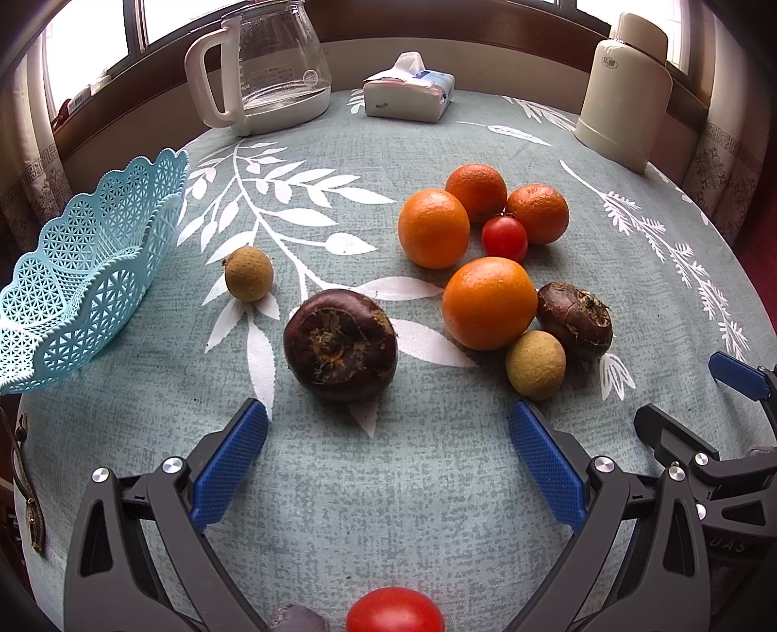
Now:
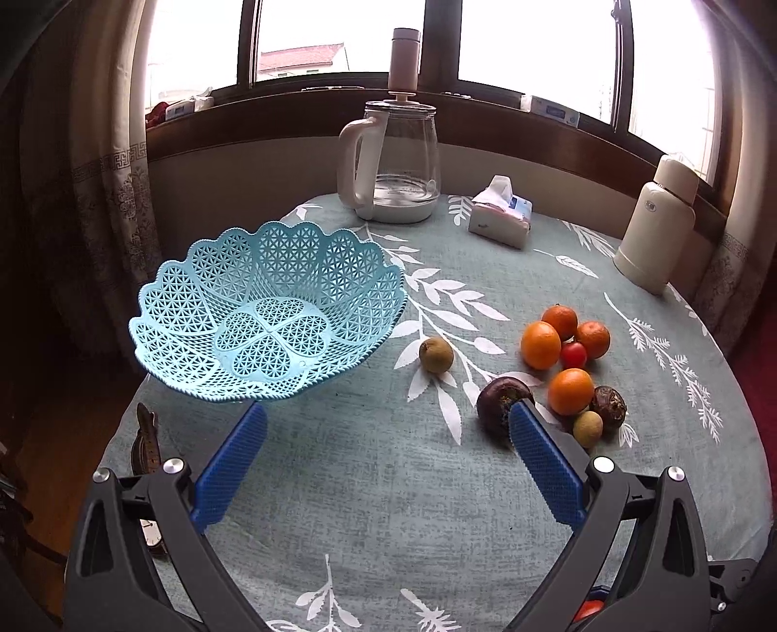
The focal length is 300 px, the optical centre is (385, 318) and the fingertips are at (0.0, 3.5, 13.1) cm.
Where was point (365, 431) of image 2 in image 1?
[151, 403]
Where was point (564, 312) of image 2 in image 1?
[476, 172]
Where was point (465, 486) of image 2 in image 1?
[265, 495]
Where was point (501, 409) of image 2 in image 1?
[315, 354]
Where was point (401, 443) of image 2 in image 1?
[186, 420]
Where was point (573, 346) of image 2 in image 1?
[499, 223]
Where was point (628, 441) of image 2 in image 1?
[618, 387]
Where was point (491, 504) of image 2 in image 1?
[306, 533]
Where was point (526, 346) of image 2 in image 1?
[403, 229]
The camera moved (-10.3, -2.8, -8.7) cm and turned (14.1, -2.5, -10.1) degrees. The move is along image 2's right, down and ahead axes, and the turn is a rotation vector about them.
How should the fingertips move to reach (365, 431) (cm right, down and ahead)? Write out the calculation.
In image 1: (151, 403)
Lens distortion: too large to triangulate
Estimated depth ~ 18.8 cm
Right of the camera ~ -1.3 cm
Down from the camera ~ 7.4 cm
Offset = (right, down, depth) - fingertips = (-1.3, 7.4, 18.8) - (0.0, 3.5, 13.1) = (-1.3, 3.9, 5.7) cm
Would the fingertips close on that exact spot? no
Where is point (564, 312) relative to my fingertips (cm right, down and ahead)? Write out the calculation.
In image 1: (476, 172)
Lens distortion: too large to triangulate
Estimated depth ~ 25.2 cm
Right of the camera ~ 17.2 cm
Down from the camera ~ -0.6 cm
Offset = (right, down, depth) - fingertips = (17.2, -0.6, 25.2) - (0.0, 3.5, 13.1) = (17.2, -4.1, 12.1) cm
Would the fingertips close on that exact spot? no
